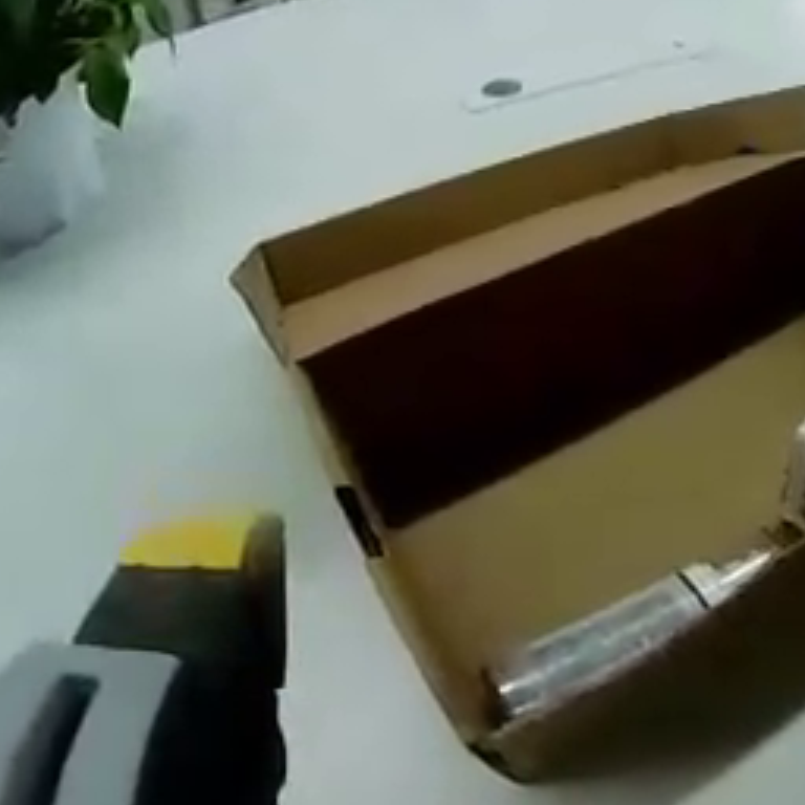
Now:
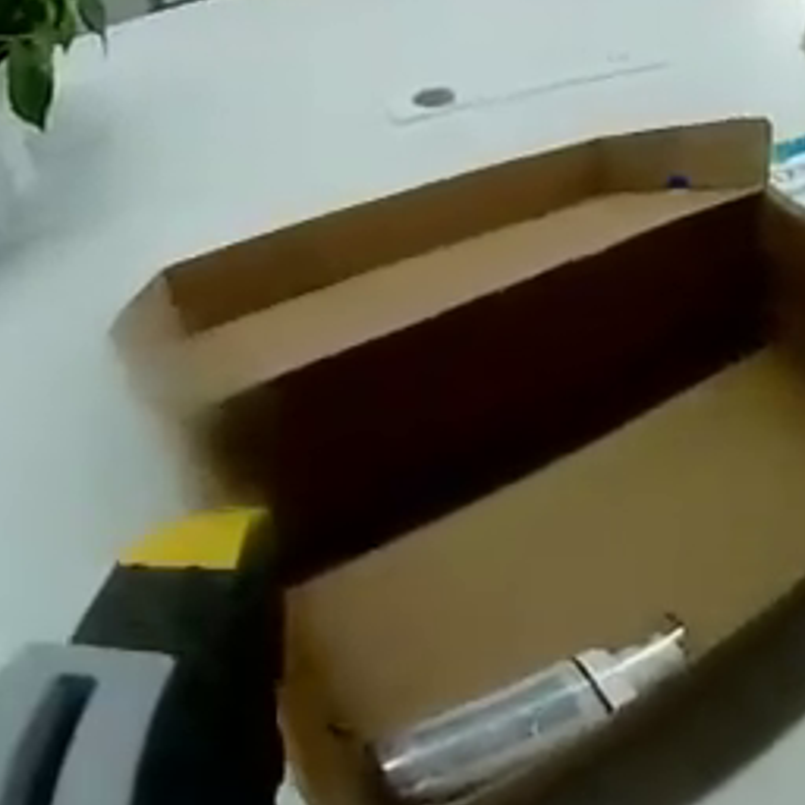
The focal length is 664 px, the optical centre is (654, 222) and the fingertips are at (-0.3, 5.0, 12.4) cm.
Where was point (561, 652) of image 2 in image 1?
[667, 568]
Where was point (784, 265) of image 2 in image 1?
out of view
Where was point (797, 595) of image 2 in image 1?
out of view
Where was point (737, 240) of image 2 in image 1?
out of view
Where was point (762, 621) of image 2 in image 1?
out of view
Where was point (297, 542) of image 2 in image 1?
[390, 493]
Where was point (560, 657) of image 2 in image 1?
[667, 572]
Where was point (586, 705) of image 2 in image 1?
[692, 613]
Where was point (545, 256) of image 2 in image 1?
[625, 215]
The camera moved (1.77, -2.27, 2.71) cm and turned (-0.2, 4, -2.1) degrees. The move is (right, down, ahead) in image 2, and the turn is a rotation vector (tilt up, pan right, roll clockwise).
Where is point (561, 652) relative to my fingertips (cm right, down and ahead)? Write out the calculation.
Same point in image 1: (667, 568)
Lens distortion: too large to triangulate
Depth by eye ≈ 21.4 cm
Right of the camera ≈ -3.6 cm
Down from the camera ≈ 16.5 cm
From the fingertips = (right, down, depth) - fingertips = (-3.6, 16.5, 21.4) - (-0.3, 5.0, 12.4) = (-3.3, 11.5, 9.0) cm
Is that point where the fingertips would close? no
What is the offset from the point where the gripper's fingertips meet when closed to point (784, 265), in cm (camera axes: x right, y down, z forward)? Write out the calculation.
Same point in image 1: out of view, so can't triangulate
Depth by eye ≈ 33.6 cm
Right of the camera = (x - centre x) * depth / focal length = (784 - 654) * 33.6 / 664 = 6.6 cm
Down from the camera = (y - centre y) * depth / focal length = (265 - 222) * 33.6 / 664 = 2.2 cm
From the fingertips = (right, down, depth) - fingertips = (6.6, 2.2, 33.6) - (-0.3, 5.0, 12.4) = (6.9, -2.8, 21.2) cm
Is that point where the fingertips would close? no
